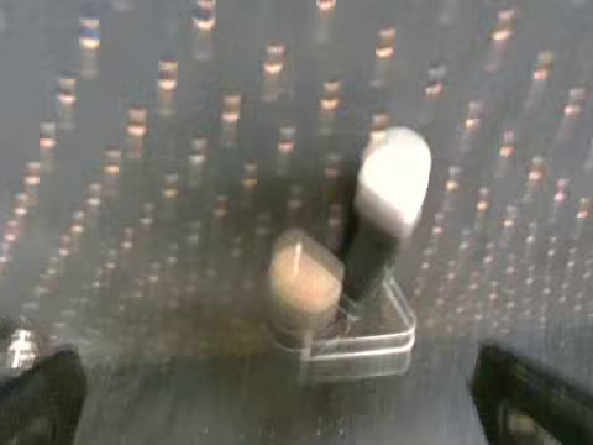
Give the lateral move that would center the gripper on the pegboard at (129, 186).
left 4.5 cm
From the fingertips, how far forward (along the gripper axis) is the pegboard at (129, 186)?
4.1 cm
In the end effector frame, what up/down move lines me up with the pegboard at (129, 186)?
up 3.1 cm
